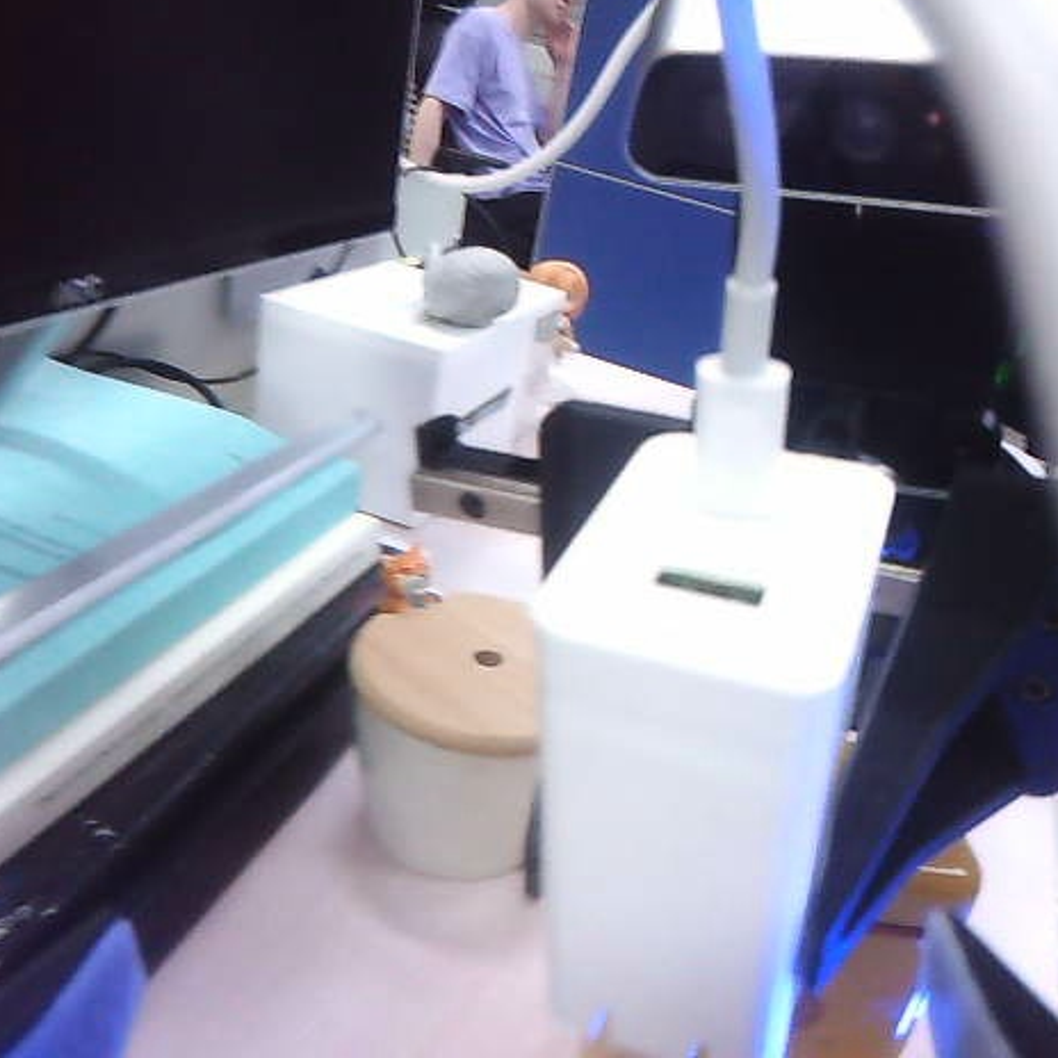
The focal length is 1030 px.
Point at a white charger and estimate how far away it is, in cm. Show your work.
Pixel: (712, 764)
Edge pixels: (542, 717), (833, 775)
Apparent span = sqrt((833 - 542)^2 + (775 - 717)^2) = 297 px
Physical span: about 3.0 cm
Distance from the camera = focal length * physical span / apparent span = 1030 * 3.0 / 297 = 10.4 cm
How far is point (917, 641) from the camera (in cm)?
15.4
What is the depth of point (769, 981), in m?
0.12
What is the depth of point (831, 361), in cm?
19.1
